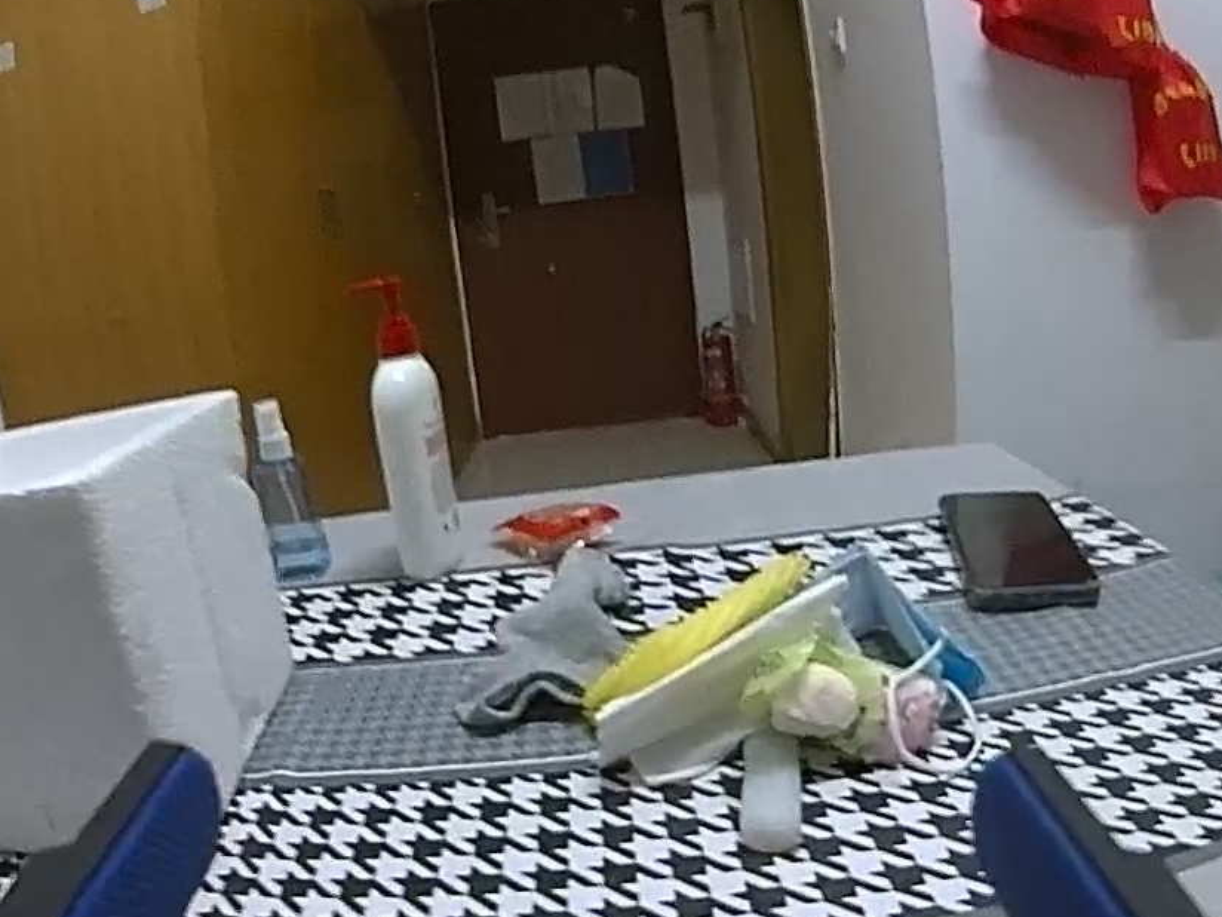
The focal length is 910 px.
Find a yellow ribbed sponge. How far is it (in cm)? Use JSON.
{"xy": [712, 622], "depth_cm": 37.8}
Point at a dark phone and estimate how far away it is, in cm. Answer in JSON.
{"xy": [1013, 549], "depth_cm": 50.4}
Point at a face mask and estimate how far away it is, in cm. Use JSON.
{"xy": [905, 629], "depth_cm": 40.8}
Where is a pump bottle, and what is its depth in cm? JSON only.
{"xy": [414, 445], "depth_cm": 58.2}
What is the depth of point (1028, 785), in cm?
9.5
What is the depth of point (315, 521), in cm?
64.4
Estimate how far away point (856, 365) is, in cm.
210.8
